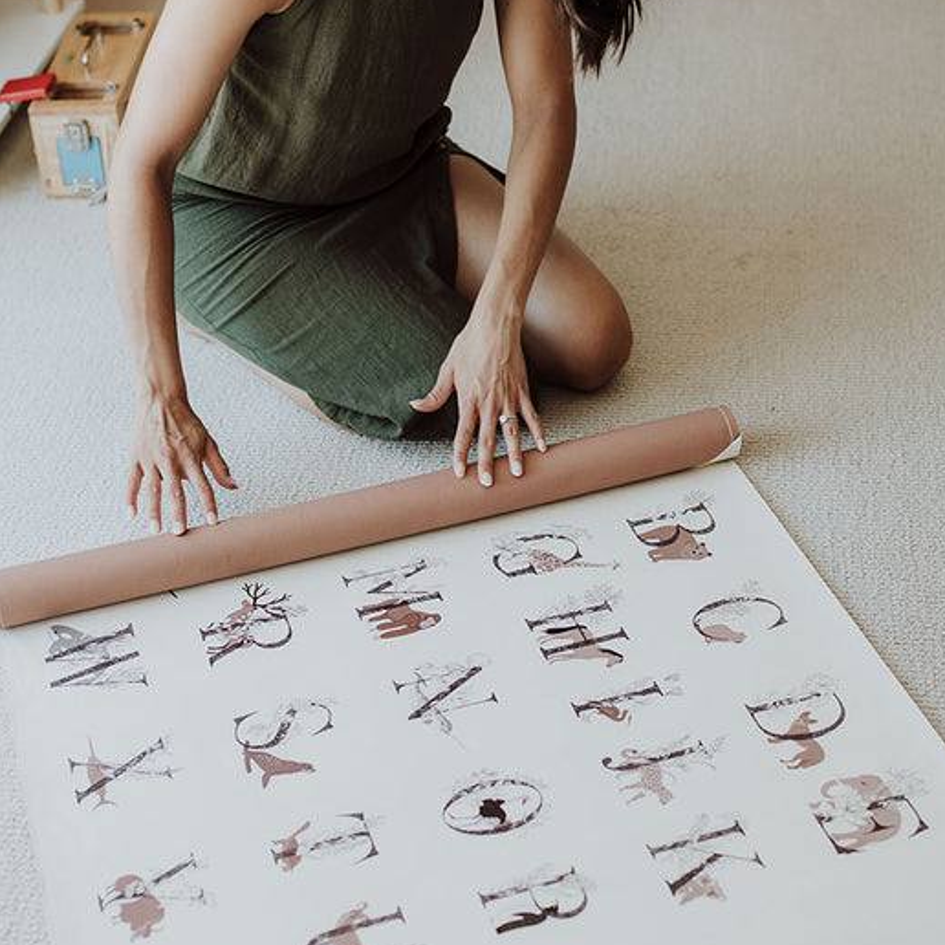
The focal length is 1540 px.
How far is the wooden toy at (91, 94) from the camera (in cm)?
199.4
